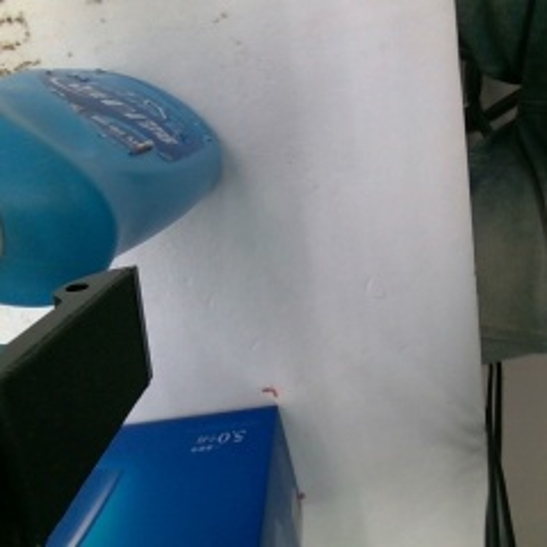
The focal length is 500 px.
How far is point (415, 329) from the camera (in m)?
0.330
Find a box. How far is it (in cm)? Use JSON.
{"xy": [190, 484], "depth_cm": 28.5}
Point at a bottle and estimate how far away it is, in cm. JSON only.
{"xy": [30, 169], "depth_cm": 12.3}
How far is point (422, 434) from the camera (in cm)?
36.1
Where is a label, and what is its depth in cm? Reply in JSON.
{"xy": [137, 121], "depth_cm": 19.8}
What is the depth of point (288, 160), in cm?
28.8
